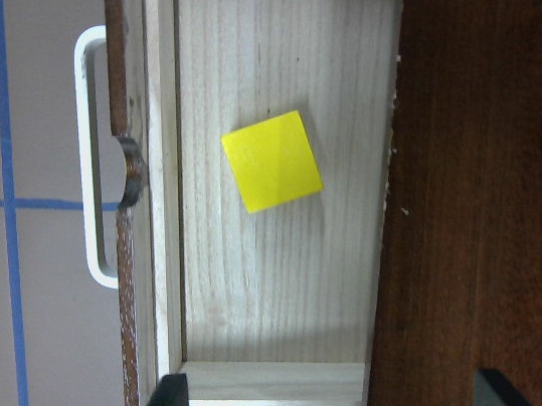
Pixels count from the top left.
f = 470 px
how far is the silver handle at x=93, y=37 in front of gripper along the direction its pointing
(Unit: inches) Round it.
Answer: About 5 inches
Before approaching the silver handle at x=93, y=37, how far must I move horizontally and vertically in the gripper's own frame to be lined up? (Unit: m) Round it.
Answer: 0.13 meters to the left, then 0.15 meters up
